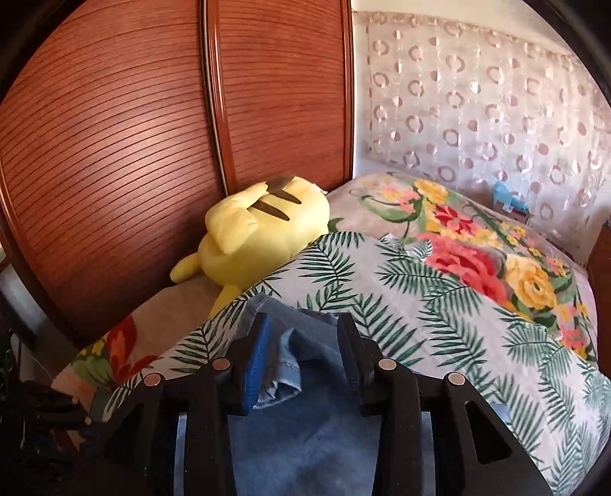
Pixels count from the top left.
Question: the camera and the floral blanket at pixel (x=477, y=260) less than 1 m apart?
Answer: yep

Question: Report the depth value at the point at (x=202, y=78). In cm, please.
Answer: 48.0 cm

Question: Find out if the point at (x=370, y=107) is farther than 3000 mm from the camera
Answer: nope

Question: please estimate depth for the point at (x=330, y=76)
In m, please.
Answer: 0.791 m

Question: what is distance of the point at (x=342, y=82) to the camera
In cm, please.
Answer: 85.3 cm

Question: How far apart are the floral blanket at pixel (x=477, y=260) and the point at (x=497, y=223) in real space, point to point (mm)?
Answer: 391 mm

